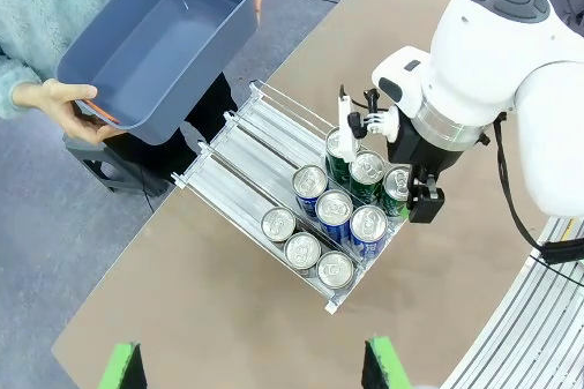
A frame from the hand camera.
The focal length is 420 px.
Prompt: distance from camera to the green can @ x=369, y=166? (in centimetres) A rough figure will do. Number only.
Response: 57

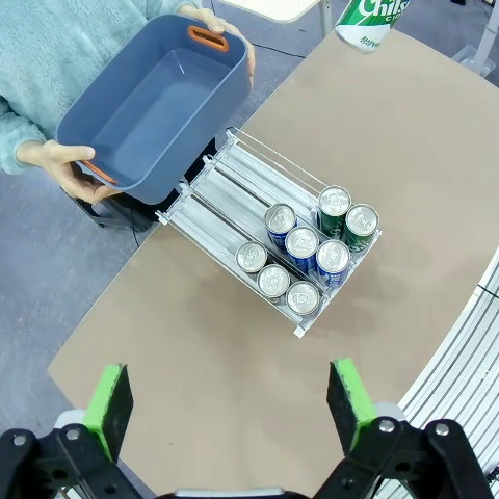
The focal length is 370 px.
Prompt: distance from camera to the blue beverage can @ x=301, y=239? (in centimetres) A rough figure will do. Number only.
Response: 56

